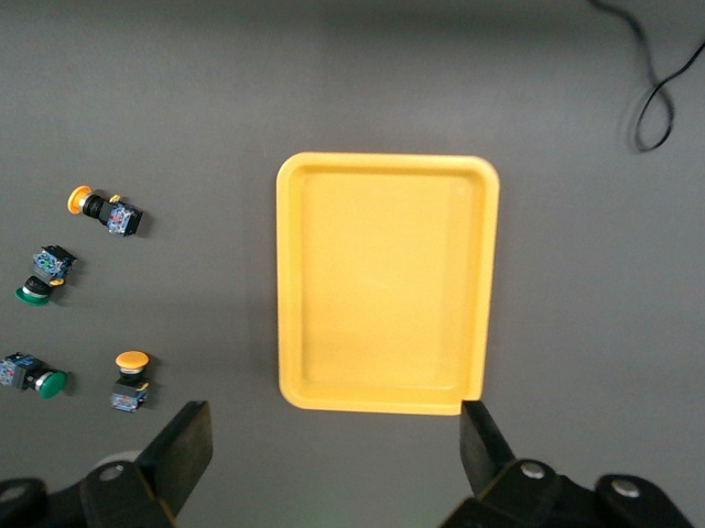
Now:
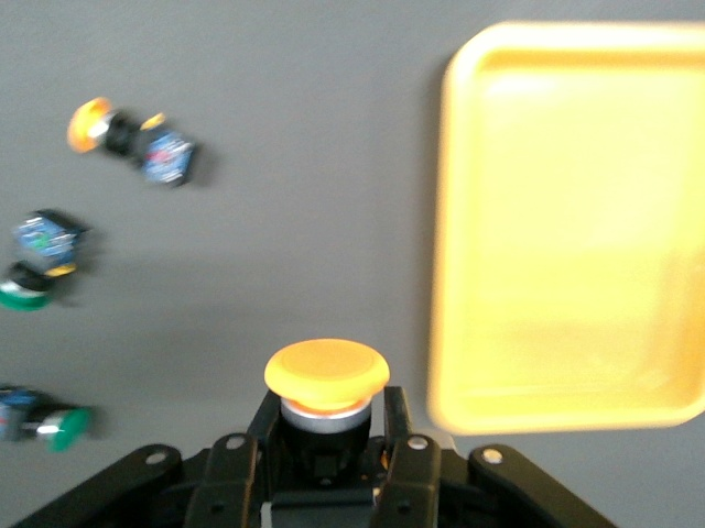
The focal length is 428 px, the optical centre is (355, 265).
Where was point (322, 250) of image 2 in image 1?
[213, 279]
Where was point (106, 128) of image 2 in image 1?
[85, 202]
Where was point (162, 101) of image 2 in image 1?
[120, 186]
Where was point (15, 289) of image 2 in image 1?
[29, 292]
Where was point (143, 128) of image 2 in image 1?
[106, 203]
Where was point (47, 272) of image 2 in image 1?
[47, 282]
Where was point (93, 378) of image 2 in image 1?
[71, 353]
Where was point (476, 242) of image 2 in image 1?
[309, 279]
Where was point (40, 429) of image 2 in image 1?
[36, 382]
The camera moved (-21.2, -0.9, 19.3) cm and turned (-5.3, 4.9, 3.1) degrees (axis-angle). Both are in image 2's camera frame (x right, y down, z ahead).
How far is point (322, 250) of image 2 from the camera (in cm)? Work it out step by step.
Match in image 1: (213, 279)
Lens distortion: small
Corrected for the turn = (213, 279) rotated by (5.3, -4.9, -3.1) degrees = (171, 248)
Parallax in x = 171 - 322 = -151 px
Pixels from centre = 171 - 355 = -184 px
Depth = (focal length * move right - pixels from centre * move ahead) / parallax = (428 * (-21.2) - (-184) * 19.3) / (-151) = (-9073.6 - (-3551.2)) / (-151) = -5522.4 / (-151) = 36.6 cm
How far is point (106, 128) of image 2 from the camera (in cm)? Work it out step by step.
Match in image 1: (85, 202)
Lens distortion: small
Corrected for the turn = (85, 202) rotated by (5.3, -4.9, -3.1) degrees = (21, 173)
Parallax in x = 21 - 106 = -85 px
Pixels from centre = 21 - 355 = -334 px
Depth = (focal length * move right - pixels from centre * move ahead) / parallax = (428 * (-21.2) - (-334) * 19.3) / (-85) = (-9073.6 - (-6446.2)) / (-85) = -2627.4 / (-85) = 30.9 cm
